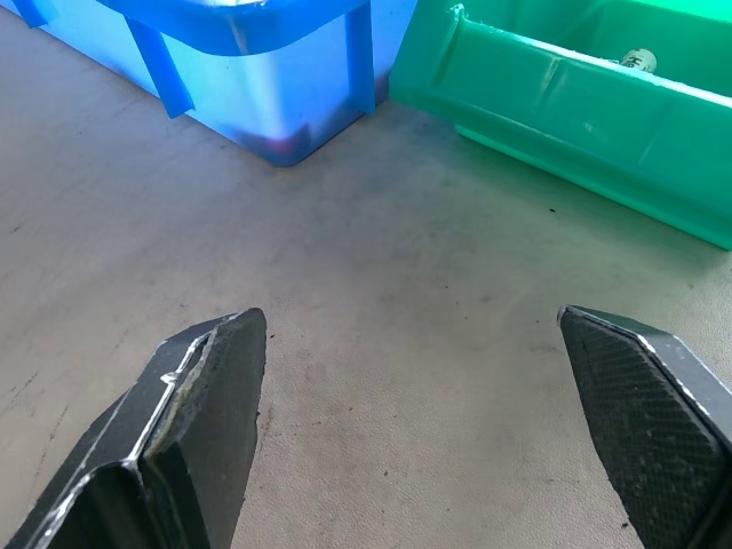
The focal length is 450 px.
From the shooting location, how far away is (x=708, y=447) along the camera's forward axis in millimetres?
58

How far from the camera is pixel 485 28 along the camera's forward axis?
5.71 inches

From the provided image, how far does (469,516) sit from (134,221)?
0.16 metres

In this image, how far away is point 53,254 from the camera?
171 mm

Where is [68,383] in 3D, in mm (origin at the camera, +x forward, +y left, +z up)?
(140, 91, -34)

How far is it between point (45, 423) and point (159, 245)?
0.07 m

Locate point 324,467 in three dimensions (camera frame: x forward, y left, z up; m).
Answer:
(0.122, 0.010, -0.052)

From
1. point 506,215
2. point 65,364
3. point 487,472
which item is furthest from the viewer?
point 506,215

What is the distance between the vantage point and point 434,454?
122mm

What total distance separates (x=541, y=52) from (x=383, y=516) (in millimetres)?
142

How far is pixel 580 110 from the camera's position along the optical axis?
0.14 m

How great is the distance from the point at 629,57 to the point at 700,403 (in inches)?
7.55

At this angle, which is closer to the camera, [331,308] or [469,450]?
[469,450]

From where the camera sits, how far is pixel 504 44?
143 millimetres

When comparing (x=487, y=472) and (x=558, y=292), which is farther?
(x=558, y=292)

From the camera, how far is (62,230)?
179 millimetres

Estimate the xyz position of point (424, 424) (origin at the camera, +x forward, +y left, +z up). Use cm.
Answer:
(12.7, -1.8, -4.2)

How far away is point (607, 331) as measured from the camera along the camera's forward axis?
8.1 cm

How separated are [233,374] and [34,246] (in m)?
0.14

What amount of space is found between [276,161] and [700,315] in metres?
0.16

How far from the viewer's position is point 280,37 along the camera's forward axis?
138 millimetres

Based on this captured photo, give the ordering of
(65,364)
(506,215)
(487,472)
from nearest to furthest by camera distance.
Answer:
(487,472) < (65,364) < (506,215)

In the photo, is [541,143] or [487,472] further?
[541,143]
